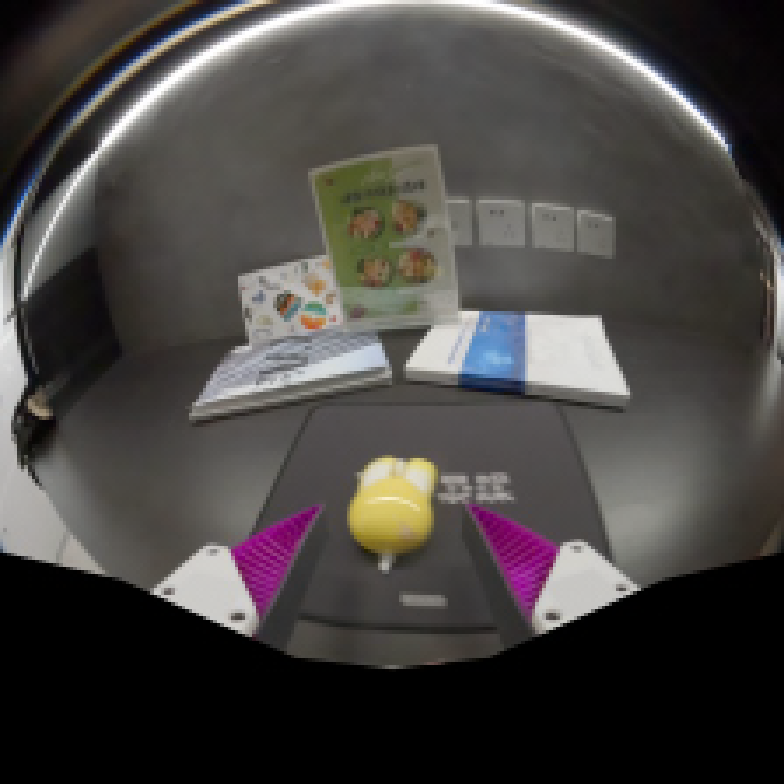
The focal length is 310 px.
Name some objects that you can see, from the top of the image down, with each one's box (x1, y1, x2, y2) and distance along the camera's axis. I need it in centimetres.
- green menu sign: [312, 147, 458, 329], 43.5 cm
- white wall socket: [476, 200, 525, 248], 46.7 cm
- white wall socket: [448, 200, 472, 245], 46.9 cm
- white wall socket: [532, 203, 574, 252], 45.0 cm
- white wall socket: [578, 210, 616, 259], 43.3 cm
- white patterned card: [238, 256, 343, 346], 56.5 cm
- striped book: [406, 312, 630, 406], 37.2 cm
- striped book: [189, 332, 392, 420], 43.7 cm
- black mat: [256, 399, 609, 630], 26.5 cm
- yellow toy: [346, 458, 438, 574], 19.1 cm

